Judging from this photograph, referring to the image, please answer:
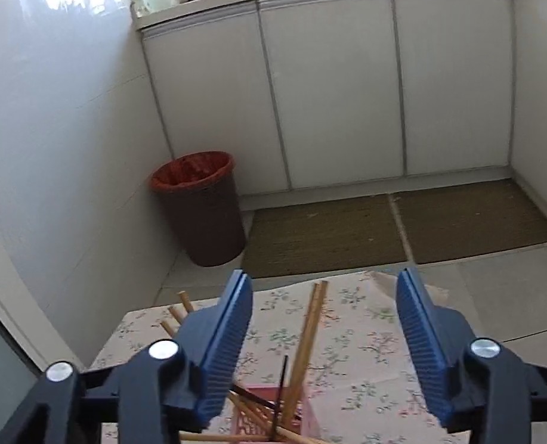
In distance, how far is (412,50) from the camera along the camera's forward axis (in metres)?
0.958

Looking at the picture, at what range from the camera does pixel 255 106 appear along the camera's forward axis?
112.7 centimetres

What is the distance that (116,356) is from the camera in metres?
0.556

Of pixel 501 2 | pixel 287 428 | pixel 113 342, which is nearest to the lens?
pixel 287 428

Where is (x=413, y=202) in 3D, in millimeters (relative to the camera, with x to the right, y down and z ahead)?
(483, -64, 1207)

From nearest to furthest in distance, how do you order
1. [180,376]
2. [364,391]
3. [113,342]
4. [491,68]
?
[180,376] < [364,391] < [113,342] < [491,68]

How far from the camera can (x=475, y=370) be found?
0.071 meters

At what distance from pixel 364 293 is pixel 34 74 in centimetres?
77.5

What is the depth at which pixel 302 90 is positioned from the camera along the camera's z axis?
1.079 meters

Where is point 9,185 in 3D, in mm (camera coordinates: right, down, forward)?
(-507, -55, 566)

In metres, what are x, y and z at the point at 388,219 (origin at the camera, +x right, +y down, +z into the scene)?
(0.372, -0.007, 1.161)

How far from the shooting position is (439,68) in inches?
38.24

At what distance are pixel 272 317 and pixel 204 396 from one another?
495 mm

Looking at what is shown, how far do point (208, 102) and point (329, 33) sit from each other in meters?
0.442

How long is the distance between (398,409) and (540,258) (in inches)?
29.51

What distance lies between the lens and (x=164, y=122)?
1.195m

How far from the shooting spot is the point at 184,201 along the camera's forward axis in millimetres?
1013

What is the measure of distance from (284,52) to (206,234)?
593 mm

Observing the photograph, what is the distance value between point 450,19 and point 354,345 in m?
0.957

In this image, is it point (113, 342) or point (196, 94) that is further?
point (196, 94)

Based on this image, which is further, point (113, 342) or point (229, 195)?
point (229, 195)

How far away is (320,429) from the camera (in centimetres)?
39.6

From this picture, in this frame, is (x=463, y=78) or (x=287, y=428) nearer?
(x=287, y=428)
